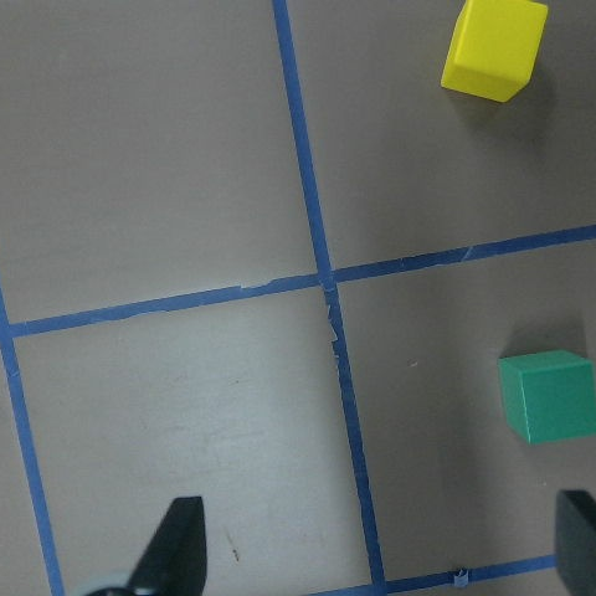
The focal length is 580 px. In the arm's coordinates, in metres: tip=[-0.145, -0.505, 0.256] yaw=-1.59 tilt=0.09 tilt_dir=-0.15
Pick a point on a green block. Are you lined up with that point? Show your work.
Green block: at (549, 397)
Where the gripper would land: (347, 370)
Gap right in the image ≈ 0.127 m
Gap up in the image ≈ -0.014 m
Image right, in the arm's axes = (cos(yaw), sin(yaw)) = (cos(-1.59), sin(-1.59)) = (-0.019, -1.000)
Image up, in the arm's axes = (-sin(yaw), cos(yaw)) = (1.000, -0.019)
Move = gap right × image right + gap up × image up = 0.127 × (-0.019, -1.000) + (-0.014) × (1.000, -0.019) = (-0.016, -0.127) m
New position = tip + move = (-0.145, -0.505) + (-0.016, -0.127) = (-0.161, -0.632) m
Distance to move = √((-0.016)² + (-0.127)²) = 0.128 m
Lined up (within 0.02 m)? 0.128 ≥ 0.02, so no
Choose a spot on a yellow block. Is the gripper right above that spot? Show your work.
Yellow block: at (497, 34)
Where the gripper would land: (347, 370)
Gap right in the image ≈ 0.095 m
Gap up in the image ≈ 0.215 m
Image right, in the arm's axes = (cos(yaw), sin(yaw)) = (cos(-1.59), sin(-1.59)) = (-0.019, -1.000)
Image up, in the arm's axes = (-sin(yaw), cos(yaw)) = (1.000, -0.019)
Move = gap right × image right + gap up × image up = 0.095 × (-0.019, -1.000) + 0.215 × (1.000, -0.019) = (0.213, -0.099) m
New position = tip + move = (-0.145, -0.505) + (0.213, -0.099) = (0.068, -0.604) m
Distance to move = √(0.213² + (-0.099)²) = 0.235 m
Lined up (within 0.02 m)? 0.235 ≥ 0.02, so no
